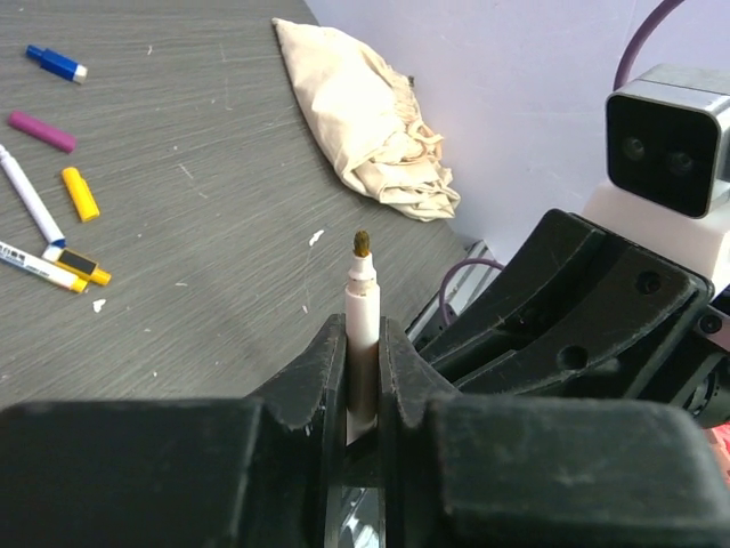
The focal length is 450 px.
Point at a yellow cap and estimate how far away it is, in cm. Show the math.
Location: (82, 196)
Edges: (69, 168), (92, 219)
Size in the image = sqrt((92 - 69)**2 + (219 - 168)**2) = 56 px
Real size ~ 4.3 cm
Distance from the camera = focal length * real size / size in the image = 450 * 4.3 / 56 = 34.6 cm
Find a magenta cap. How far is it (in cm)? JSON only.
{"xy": [64, 142], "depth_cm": 33.5}
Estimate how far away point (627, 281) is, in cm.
14.1
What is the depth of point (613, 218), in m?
0.17
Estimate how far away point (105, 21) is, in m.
0.41
